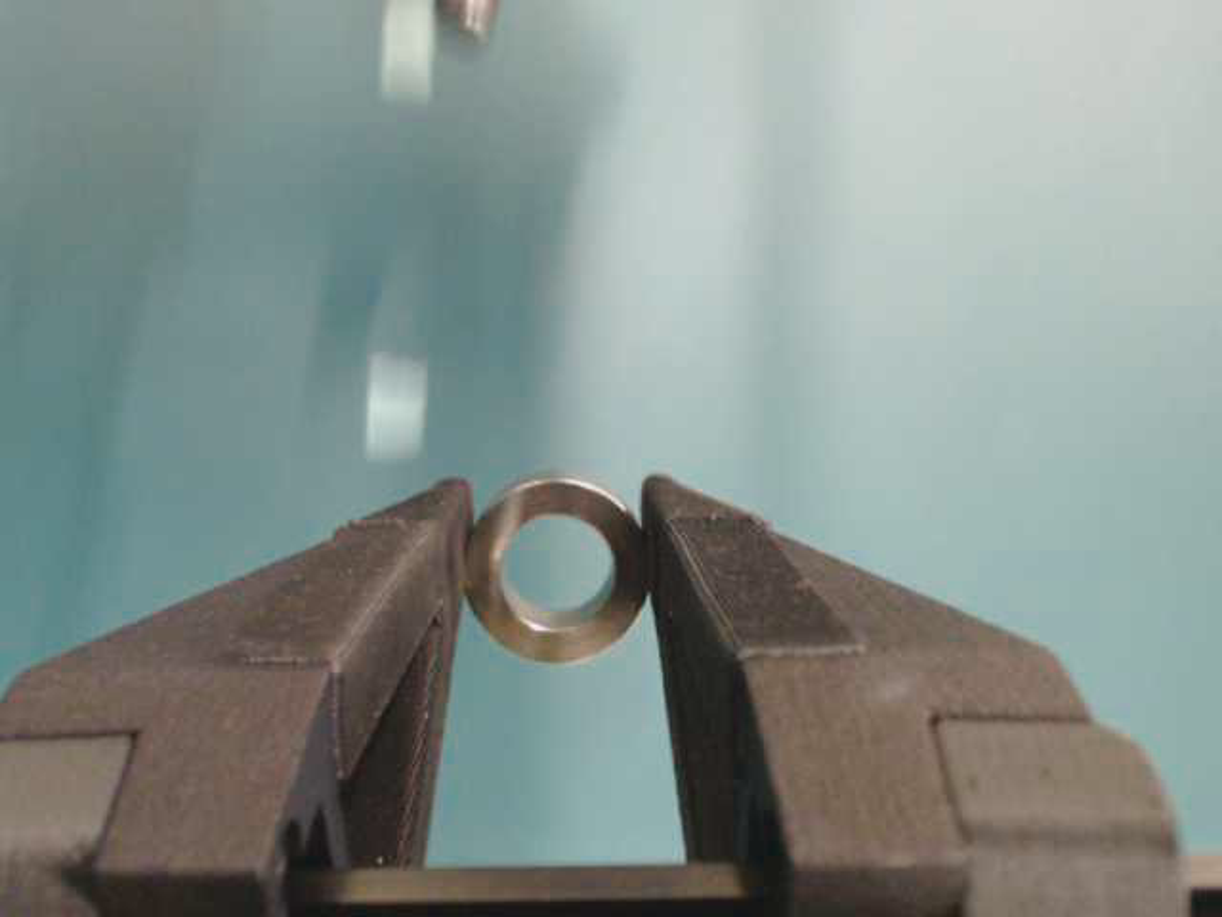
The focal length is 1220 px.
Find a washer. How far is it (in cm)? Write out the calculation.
Location: (556, 640)
Edge pixels: (555, 478), (555, 661)
Apparent size = 661 - 478 = 183 px
Physical size ≈ 2.4 cm
Distance = focal length · physical size / apparent size = 1220 · 2.4 / 183 = 16.0 cm
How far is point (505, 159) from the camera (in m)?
0.29
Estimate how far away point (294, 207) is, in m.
0.28
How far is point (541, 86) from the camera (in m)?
0.30
